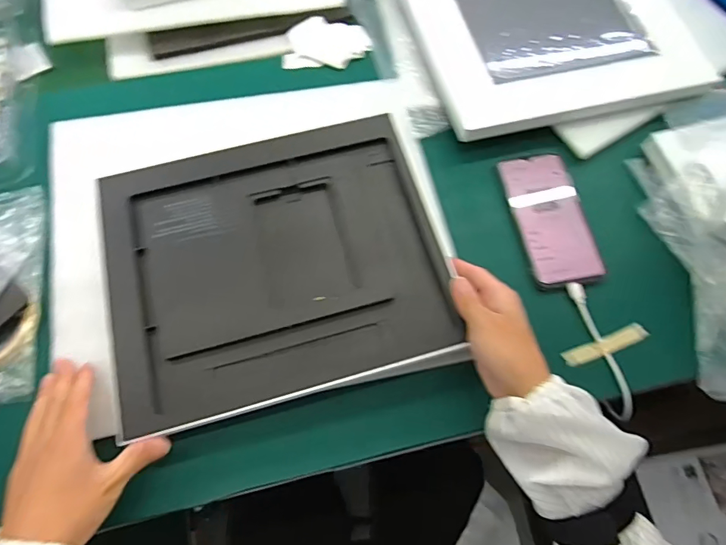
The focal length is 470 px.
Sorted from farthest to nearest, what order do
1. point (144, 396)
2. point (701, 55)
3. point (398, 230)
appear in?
point (701, 55), point (398, 230), point (144, 396)

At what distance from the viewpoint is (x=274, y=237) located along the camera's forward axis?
1.406ft

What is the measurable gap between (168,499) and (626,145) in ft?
1.86

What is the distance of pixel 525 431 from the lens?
33.0cm

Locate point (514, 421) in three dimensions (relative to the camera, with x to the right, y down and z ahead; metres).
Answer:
(0.110, 0.108, 0.341)

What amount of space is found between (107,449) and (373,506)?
0.41 m

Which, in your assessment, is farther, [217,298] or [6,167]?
[6,167]

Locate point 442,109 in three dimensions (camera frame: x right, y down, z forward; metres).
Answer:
(0.087, -0.178, 0.511)

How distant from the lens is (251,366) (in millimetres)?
391

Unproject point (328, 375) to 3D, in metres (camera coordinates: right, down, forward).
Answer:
(-0.029, 0.087, 0.392)

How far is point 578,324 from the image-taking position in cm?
44.4

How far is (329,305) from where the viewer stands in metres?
0.41

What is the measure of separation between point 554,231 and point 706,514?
24.33 inches

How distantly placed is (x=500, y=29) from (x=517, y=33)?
0.02m

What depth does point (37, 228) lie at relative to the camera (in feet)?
1.44

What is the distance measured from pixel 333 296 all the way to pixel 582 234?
25.9 centimetres

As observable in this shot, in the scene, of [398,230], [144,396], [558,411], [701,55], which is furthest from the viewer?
[701,55]

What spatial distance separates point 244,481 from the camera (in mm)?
387

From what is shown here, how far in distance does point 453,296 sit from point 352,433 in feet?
0.48

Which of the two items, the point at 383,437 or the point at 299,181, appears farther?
the point at 299,181

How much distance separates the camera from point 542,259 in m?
0.46

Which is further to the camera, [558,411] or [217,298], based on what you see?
[217,298]

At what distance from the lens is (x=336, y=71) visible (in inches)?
21.26
